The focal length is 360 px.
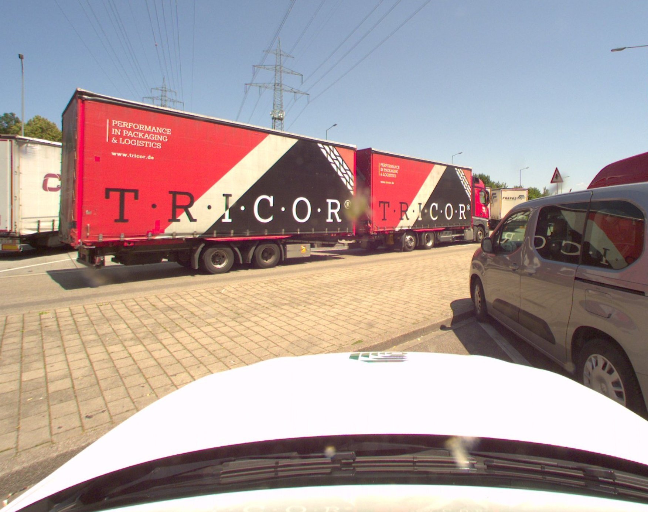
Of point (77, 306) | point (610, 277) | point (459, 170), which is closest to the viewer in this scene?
point (610, 277)

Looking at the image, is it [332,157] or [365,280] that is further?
[332,157]

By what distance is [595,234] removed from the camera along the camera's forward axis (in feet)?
9.20

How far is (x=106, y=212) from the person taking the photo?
8234mm

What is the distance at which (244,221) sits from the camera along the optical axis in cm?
1015

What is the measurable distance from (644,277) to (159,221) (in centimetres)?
909

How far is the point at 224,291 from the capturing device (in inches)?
275

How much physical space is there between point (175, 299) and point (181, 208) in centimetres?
333

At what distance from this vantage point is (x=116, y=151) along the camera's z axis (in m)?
8.21

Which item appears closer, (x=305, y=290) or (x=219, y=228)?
(x=305, y=290)

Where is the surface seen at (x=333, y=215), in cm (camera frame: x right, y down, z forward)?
(36, -136, 1217)

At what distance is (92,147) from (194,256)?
312cm

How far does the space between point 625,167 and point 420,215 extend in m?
9.65

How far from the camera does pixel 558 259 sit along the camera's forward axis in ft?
9.47

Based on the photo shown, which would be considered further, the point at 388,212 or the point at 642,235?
the point at 388,212

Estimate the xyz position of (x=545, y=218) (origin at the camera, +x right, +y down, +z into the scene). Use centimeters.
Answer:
(207, -33, 307)

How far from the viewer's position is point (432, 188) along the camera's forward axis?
51.3 feet

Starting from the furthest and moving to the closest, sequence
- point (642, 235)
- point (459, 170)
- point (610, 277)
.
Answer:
point (459, 170)
point (610, 277)
point (642, 235)

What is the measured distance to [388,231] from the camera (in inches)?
548

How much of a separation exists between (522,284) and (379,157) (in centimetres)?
1057

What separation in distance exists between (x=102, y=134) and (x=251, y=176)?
3376mm

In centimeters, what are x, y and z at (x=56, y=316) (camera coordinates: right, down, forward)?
(-362, 78, 563)

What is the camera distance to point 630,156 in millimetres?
5194
